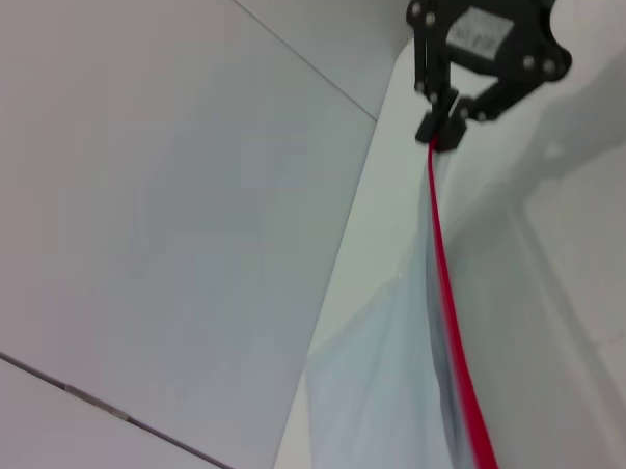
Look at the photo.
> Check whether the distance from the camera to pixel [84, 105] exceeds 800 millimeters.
nope
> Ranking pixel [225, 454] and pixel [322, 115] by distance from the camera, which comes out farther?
pixel [322, 115]
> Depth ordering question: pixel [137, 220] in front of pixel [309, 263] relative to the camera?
yep
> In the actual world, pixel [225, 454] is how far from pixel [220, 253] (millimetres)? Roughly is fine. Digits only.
166
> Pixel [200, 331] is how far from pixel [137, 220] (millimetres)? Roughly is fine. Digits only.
103
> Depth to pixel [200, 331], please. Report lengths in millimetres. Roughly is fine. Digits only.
504
